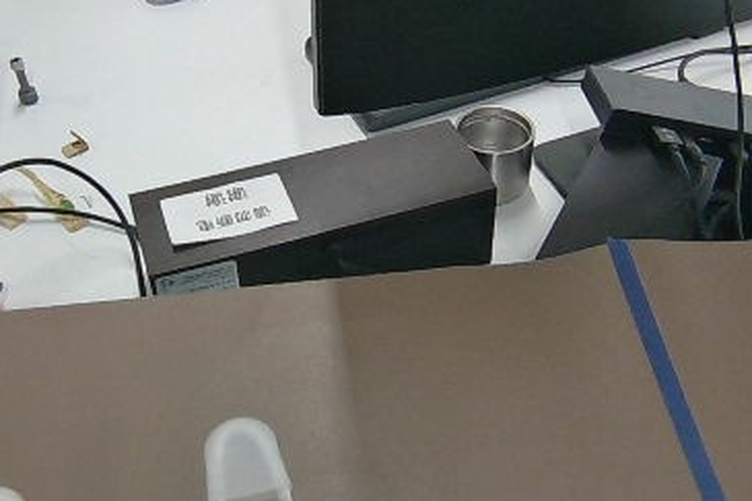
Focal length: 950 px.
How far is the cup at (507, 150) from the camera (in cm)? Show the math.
True span ≈ 6.5 cm
Edge pixels: (484, 108), (527, 185)
Span in the image = √((527 − 484)² + (185 − 108)²) = 88 px
Depth = focal length × true span ÷ span in the image = 950 × 6.5 ÷ 88 = 70.2 cm
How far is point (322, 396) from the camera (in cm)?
45.2
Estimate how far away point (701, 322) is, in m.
0.472
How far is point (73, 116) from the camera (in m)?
0.807
